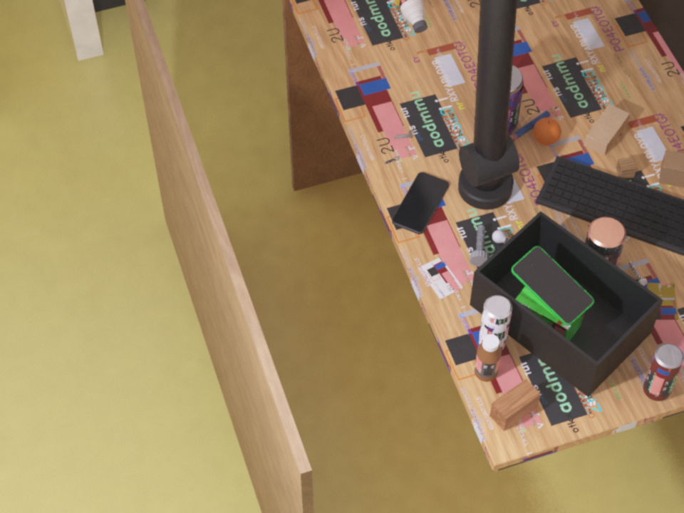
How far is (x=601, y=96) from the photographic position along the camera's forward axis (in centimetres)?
312.1

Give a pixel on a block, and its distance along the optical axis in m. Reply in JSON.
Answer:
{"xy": [514, 405], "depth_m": 2.634}

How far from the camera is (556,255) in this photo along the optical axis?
2.846 metres

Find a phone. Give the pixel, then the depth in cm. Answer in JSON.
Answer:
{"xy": [420, 203], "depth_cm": 294.9}

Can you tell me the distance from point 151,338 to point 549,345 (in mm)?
1322

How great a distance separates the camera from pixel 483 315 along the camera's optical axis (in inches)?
105.39

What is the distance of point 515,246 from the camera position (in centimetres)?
279.4

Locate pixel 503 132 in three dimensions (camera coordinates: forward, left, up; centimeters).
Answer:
(280.1, -31.9, 24.4)

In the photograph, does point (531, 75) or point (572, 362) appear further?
point (531, 75)

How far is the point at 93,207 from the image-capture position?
389.9 cm

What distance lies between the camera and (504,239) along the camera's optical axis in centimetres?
288.4

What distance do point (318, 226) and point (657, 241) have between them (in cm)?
120.5

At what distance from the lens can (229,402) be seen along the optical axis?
341.4 cm

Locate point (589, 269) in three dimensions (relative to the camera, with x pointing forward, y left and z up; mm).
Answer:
(2790, -488, -26)

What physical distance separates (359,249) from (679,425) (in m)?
0.954

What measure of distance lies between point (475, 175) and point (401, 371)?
880mm

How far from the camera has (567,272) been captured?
2.857 metres

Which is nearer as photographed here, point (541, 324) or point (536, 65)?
point (541, 324)

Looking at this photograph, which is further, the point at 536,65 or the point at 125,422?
the point at 125,422
